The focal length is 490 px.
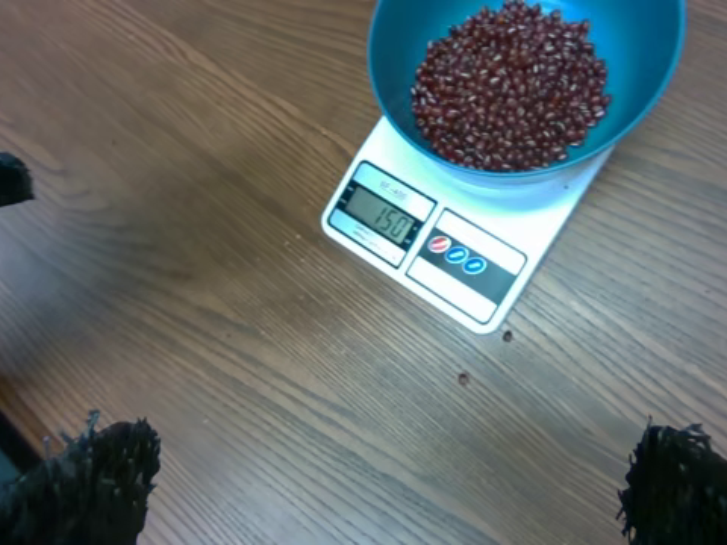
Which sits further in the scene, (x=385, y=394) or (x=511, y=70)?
(x=385, y=394)

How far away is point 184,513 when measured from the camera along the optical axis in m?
0.390

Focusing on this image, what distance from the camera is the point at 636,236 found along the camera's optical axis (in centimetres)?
31.7

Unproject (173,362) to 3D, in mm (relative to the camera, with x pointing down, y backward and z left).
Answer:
(74, -414, 155)

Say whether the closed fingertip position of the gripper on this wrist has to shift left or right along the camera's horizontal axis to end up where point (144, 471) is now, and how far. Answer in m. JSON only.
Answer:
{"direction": "left", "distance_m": 0.048}

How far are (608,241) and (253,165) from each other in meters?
0.283

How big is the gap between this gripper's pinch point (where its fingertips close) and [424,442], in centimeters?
26.3

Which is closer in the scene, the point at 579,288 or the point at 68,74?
the point at 579,288

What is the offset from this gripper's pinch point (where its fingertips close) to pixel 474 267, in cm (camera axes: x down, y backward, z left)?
(-3.8, -23.4, -6.9)

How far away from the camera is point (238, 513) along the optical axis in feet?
1.234

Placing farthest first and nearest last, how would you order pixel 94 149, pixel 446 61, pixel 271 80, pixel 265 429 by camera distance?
pixel 94 149 > pixel 271 80 > pixel 265 429 > pixel 446 61

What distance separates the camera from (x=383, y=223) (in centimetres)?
35.7

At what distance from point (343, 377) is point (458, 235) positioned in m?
0.134

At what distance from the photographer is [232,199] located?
420mm

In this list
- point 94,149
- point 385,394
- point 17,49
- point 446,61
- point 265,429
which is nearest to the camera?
point 446,61

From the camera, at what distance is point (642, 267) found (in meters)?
0.313

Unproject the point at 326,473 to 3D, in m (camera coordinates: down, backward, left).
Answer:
(0.146, -0.360, 0.026)

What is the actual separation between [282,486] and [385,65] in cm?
30.2

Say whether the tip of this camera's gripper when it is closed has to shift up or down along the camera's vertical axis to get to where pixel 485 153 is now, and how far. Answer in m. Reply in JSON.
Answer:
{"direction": "up", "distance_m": 0.108}

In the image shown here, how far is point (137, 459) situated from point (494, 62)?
0.294 metres

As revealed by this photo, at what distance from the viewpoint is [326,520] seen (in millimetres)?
355

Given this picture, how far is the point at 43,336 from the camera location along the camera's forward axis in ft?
1.510

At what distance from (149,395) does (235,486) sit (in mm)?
106

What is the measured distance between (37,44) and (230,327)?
37.8cm

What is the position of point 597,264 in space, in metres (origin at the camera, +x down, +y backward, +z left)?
(-0.006, -0.322, -0.159)

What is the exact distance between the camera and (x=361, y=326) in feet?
1.208
